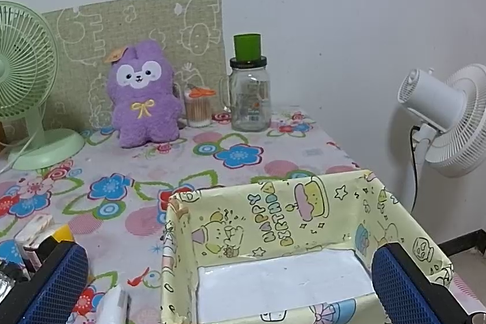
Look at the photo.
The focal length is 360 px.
> Which direction, right or left in the image, do you nudge the purple plush toy to move it nearer the green fan?
Left.
> If you convert top-origin pixel y to y-up coordinates using y' = height - y, which has the larger y', the purple plush toy or the green fan?
The green fan.
> Taking the top-left corner as the origin, which would have the minimum y pixel coordinate, the purple plush toy or the green fan?
The green fan.
> Is it untrue that the green fan is not left of the purple plush toy?
Yes.
